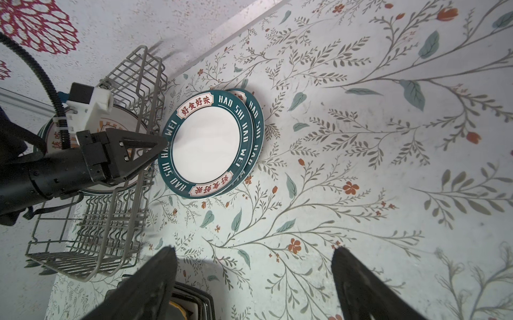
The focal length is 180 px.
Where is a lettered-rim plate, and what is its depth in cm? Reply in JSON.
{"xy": [214, 98], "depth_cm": 32.3}
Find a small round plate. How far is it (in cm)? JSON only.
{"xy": [241, 94], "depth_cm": 30.8}
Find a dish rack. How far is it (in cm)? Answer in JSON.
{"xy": [104, 236], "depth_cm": 28.0}
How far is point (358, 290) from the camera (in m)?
0.072
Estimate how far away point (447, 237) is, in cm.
15.1
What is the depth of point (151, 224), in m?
0.375
